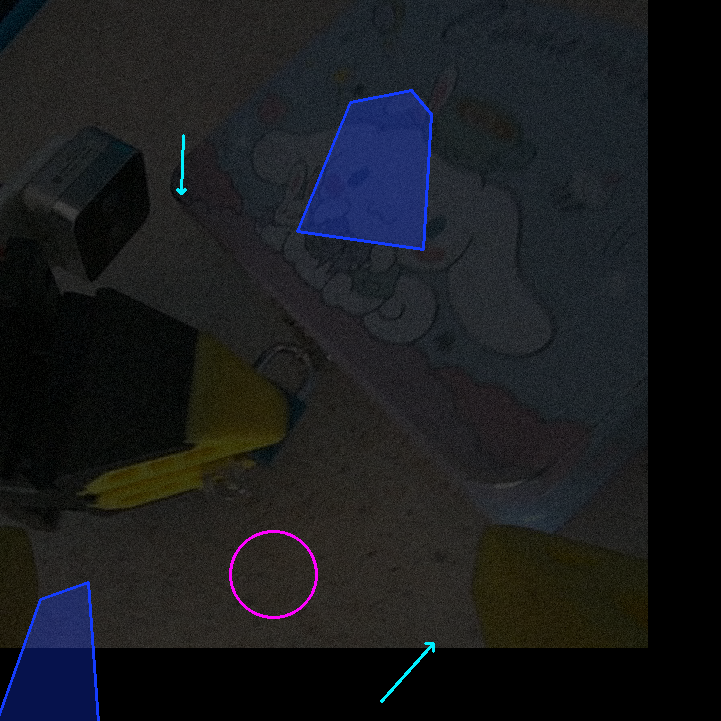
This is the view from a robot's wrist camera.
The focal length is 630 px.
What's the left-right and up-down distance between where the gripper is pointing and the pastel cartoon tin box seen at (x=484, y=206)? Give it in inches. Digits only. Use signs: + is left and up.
(-2.6, 0.9)

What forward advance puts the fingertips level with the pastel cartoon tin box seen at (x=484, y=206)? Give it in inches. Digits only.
4.2

